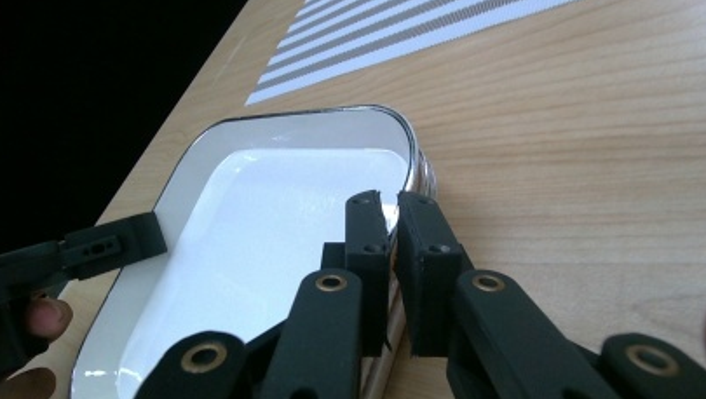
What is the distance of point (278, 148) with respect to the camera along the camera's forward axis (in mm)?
199

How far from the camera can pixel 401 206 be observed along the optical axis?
95 millimetres

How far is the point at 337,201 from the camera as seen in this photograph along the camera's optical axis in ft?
0.557

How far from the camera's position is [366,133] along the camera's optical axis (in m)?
0.163

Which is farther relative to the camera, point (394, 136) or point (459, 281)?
point (394, 136)

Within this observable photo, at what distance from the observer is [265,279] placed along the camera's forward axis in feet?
0.558

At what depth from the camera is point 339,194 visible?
0.171 metres

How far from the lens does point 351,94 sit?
0.235 metres

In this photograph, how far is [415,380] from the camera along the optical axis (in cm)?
11.6

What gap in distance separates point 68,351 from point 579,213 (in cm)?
34.1

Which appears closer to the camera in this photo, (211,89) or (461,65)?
(461,65)

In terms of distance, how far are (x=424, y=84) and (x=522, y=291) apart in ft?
0.497

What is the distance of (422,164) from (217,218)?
12.7cm

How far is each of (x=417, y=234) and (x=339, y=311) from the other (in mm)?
27

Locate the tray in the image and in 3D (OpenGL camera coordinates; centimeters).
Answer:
[276,208], at (-3.7, -0.4, -18.6)

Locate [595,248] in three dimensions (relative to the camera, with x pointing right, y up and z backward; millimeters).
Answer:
(71, -14, -109)

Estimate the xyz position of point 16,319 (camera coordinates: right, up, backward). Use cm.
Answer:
(-14.9, -5.3, -16.8)

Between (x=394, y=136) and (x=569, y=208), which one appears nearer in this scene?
(x=569, y=208)
